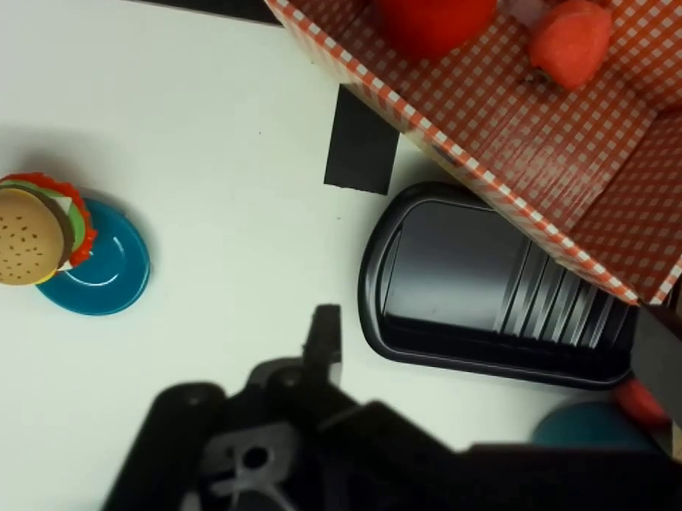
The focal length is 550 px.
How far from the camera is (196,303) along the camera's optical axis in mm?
463

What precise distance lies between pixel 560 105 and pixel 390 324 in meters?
0.216

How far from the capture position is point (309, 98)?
398mm

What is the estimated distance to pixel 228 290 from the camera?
45.7 centimetres

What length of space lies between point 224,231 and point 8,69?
0.603 feet

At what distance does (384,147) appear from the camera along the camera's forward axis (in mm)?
409

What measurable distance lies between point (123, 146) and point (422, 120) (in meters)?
0.247

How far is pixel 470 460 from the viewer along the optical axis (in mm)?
85

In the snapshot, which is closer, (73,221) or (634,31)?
(634,31)

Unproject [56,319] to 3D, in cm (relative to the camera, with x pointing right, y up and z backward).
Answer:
(-23.6, -5.3, -47.3)

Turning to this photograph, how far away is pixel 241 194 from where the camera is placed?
426mm

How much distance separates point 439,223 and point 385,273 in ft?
0.193

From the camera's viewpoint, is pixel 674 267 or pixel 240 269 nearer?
pixel 674 267

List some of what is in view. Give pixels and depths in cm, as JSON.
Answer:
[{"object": "black tray", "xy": [452, 283], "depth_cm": 44.5}]

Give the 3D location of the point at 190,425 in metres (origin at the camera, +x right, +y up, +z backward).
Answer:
(-0.027, -0.031, -0.102)

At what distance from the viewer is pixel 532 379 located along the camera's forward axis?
17.81 inches

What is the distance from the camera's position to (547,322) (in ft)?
1.495

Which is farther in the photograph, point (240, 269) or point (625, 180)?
point (240, 269)
